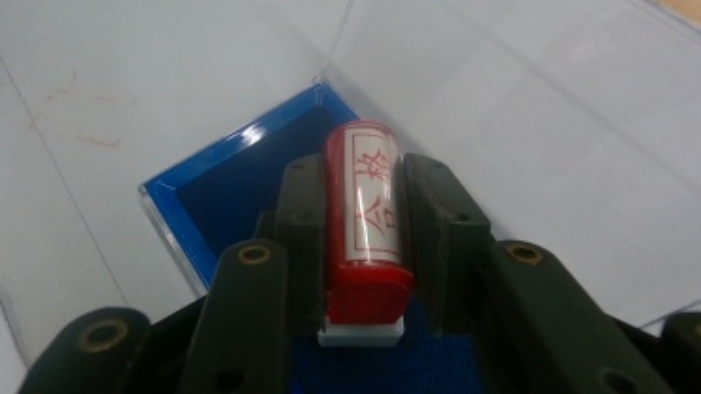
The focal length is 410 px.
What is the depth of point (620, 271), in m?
0.153
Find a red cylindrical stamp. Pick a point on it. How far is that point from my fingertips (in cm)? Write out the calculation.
Where the fingertips would meet: pixel (359, 190), depth: about 11.2 cm
Red cylindrical stamp: pixel (370, 281), depth: about 8.3 cm
Forward = object depth - fingertip depth = 8.3 - 11.2 = -2.9 cm
Right of the fingertips: about 0.0 cm
Down from the fingertips: about 1.7 cm
Total distance = sqrt(forward^2 + right^2 + down^2) = sqrt((-2.9)^2 + 0.0^2 + 1.7^2) = 3.4 cm
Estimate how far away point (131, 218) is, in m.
0.161
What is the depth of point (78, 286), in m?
0.148
